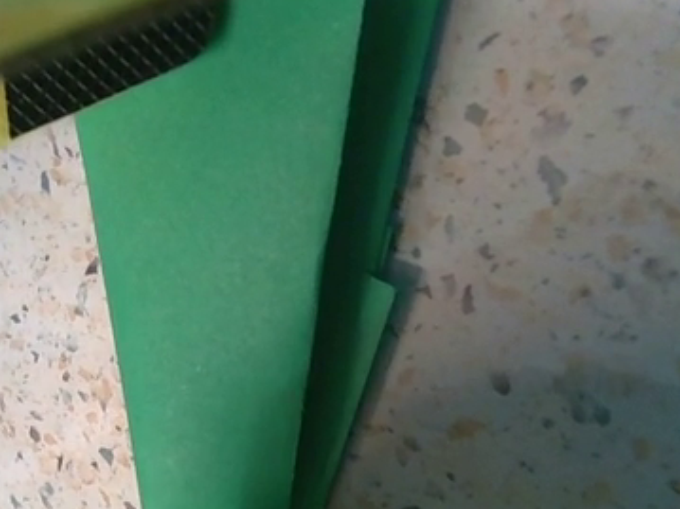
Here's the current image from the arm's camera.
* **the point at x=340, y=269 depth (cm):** 8
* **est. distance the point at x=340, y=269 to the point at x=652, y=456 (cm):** 4
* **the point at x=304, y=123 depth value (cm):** 8
